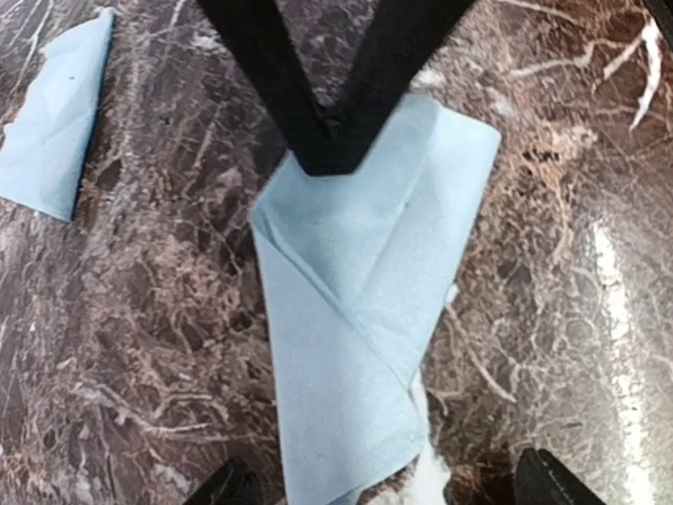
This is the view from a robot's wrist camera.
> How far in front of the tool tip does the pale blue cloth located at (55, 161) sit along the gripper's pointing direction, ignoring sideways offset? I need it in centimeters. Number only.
11.0
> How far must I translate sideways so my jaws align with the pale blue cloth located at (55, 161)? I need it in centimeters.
15.6 left
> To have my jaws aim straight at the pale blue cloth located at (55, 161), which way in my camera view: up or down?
up
